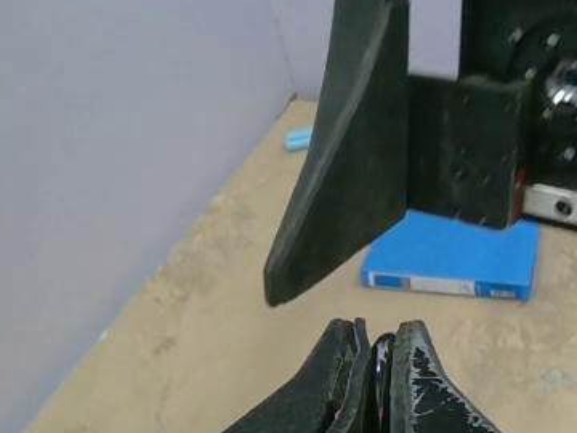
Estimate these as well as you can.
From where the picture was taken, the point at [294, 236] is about 19.2cm away.
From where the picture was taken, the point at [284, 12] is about 89.4cm away.
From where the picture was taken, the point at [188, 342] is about 66.9cm away.
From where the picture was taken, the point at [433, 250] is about 65.2cm away.
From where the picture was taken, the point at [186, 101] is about 77.6cm away.
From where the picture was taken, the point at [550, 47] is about 20.7cm away.
